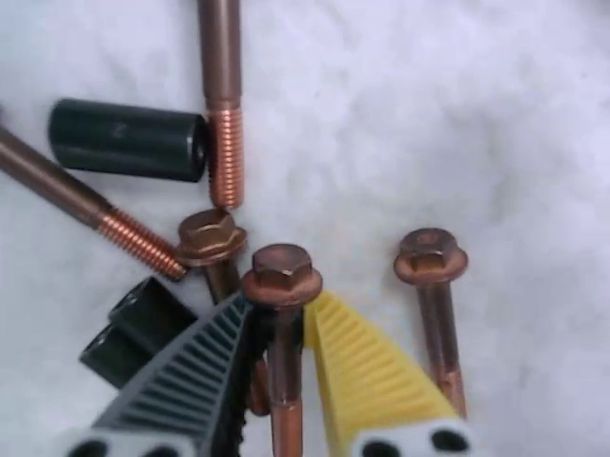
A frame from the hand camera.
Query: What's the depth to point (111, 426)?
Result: Roughly 77mm
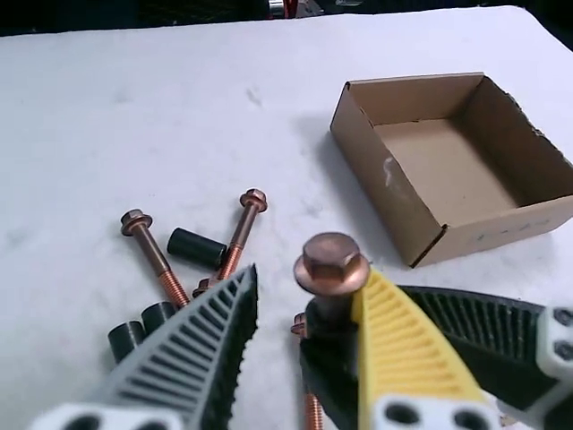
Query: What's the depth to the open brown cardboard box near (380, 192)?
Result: Roughly 302mm
